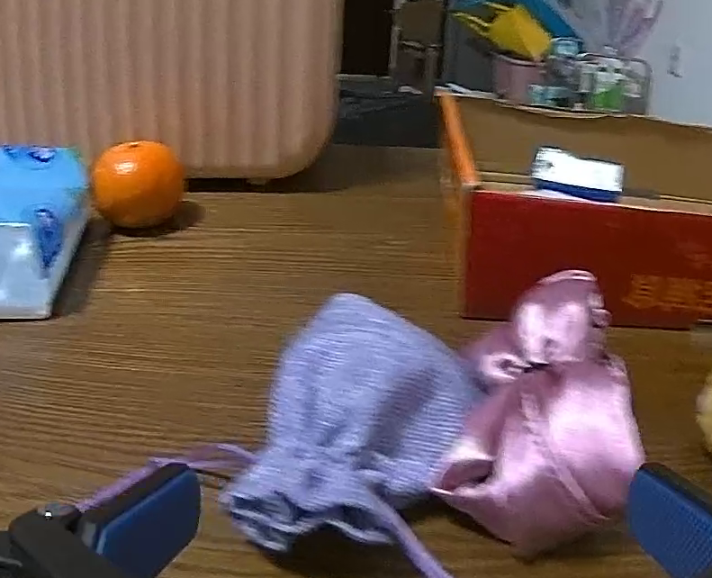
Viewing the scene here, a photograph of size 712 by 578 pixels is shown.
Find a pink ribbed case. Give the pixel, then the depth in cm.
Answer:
(148, 28), 42.6 cm

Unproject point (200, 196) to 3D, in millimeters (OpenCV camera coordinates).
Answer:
(-114, -67, 480)

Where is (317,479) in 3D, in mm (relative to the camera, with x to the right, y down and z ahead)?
(-12, 56, 193)

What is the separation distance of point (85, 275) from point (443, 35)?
2908 mm

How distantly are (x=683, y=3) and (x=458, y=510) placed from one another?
1910 millimetres

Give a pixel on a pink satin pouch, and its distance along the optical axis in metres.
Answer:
(545, 433), 0.200 metres

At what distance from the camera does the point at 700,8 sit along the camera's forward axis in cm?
153.5

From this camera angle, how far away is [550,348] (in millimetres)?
232

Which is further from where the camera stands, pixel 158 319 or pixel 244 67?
pixel 244 67

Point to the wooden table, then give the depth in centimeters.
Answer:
(58, 386), 27.9 centimeters

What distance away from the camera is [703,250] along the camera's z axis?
307 mm

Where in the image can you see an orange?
[139,182]

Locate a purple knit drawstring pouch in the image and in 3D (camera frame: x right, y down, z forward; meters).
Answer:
[361,413], at (0.001, 0.040, 0.213)

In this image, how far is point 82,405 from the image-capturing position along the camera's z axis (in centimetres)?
26.9

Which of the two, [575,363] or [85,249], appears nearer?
[575,363]

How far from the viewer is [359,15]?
4.448 m

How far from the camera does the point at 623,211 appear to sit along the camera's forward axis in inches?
11.86

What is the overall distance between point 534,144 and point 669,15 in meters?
1.616

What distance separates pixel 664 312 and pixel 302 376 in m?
0.206

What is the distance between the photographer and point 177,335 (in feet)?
1.047

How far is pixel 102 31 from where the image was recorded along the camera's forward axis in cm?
42.6

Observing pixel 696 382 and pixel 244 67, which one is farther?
pixel 244 67
